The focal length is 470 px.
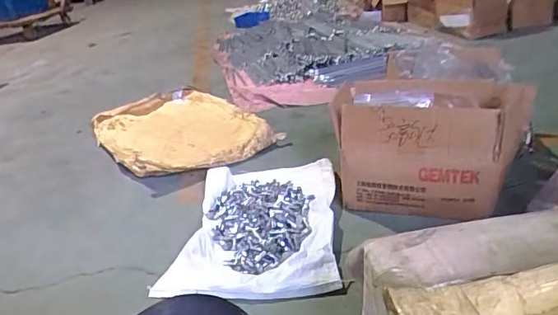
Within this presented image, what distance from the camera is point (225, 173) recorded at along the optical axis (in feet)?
4.57

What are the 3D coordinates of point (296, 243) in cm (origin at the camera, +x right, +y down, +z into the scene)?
(4.0, 19.6, 106.6)

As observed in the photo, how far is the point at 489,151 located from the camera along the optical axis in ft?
3.36

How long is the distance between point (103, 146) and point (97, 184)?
0.863ft

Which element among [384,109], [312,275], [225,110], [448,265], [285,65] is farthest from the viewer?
[285,65]

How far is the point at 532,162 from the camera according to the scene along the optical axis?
1405 mm

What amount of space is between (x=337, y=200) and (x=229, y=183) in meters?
0.34

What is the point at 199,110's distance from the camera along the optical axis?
6.801 ft

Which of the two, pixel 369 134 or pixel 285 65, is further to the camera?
pixel 285 65

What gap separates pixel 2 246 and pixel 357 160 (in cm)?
94.2

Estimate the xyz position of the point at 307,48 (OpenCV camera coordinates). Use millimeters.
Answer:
(154, -592, 2541)

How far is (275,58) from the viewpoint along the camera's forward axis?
8.674 feet

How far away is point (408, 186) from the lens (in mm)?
1107

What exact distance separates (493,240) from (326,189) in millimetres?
735

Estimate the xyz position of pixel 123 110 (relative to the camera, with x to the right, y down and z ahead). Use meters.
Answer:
(-0.673, -0.201, 2.021)

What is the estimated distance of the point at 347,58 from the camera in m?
2.51

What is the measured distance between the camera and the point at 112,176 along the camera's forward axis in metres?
1.56

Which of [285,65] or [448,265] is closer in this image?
[448,265]

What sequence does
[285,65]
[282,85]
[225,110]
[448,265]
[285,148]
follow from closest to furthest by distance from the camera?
[448,265]
[285,148]
[225,110]
[282,85]
[285,65]

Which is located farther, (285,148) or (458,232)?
(285,148)

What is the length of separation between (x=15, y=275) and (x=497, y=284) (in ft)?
3.51

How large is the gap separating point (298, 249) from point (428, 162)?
356 millimetres

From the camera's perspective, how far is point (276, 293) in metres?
0.93
